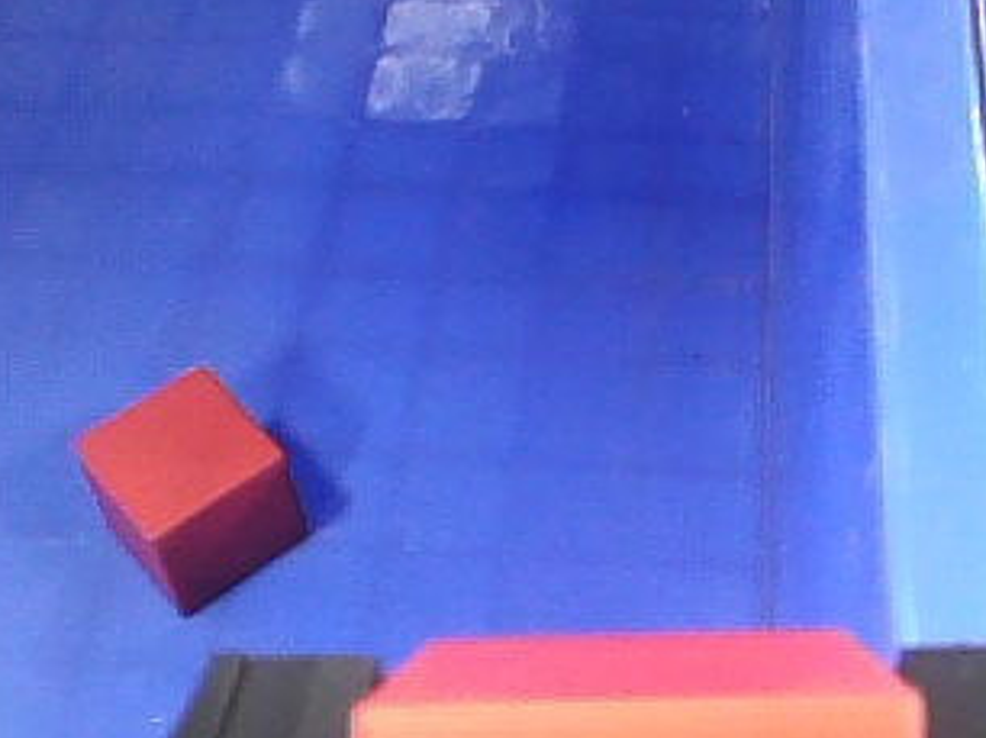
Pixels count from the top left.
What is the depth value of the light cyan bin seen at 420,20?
The light cyan bin seen at 420,20 sits 525 mm from the camera.
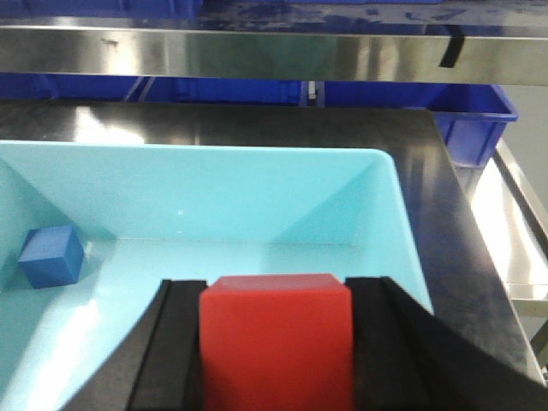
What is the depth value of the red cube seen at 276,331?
The red cube seen at 276,331 sits 89 mm from the camera.
